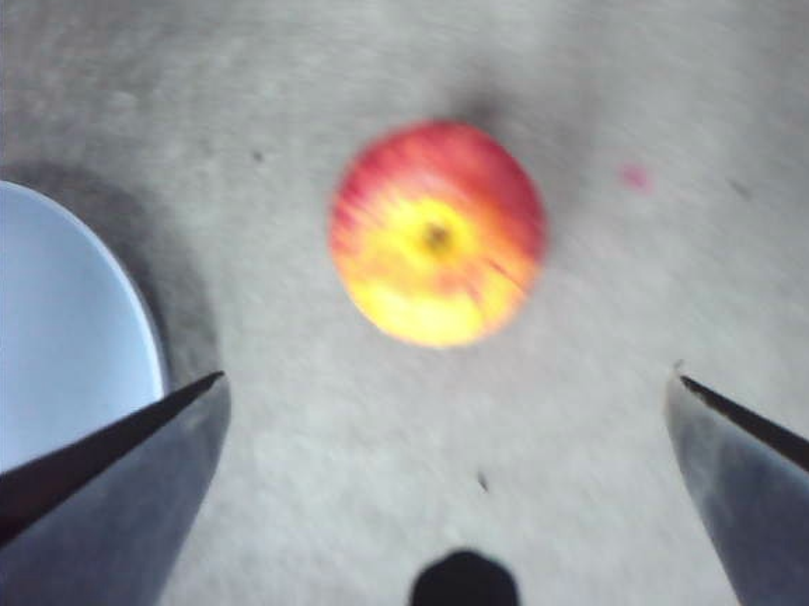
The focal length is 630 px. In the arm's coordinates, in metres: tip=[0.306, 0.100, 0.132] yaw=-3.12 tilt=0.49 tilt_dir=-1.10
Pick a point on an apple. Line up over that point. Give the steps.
Apple: pixel (436, 220)
Spot straight below the gripper: (523, 352)
Error right in the picture ≈ -0.020 m
Error up in the picture ≈ 0.045 m
Picture right, in the arm's axes = (cos(yaw), sin(yaw)) = (cos(-3.12), sin(-3.12)) = (-1.000, -0.022)
Picture up, in the arm's axes = (-sin(yaw), cos(yaw)) = (0.022, -1.000)
Move = error right × picture right + error up × picture up = -0.020 × (-1.000, -0.022) + 0.045 × (0.022, -1.000) = (0.021, -0.045) m
New position = tip + move = (0.306, 0.100) + (0.021, -0.045) = (0.327, 0.055) m
Distance to move = √(0.021² + (-0.045)²) = 0.050 m
Lined up before the move (within 0.02 m)? 0.050 ≥ 0.02, so no
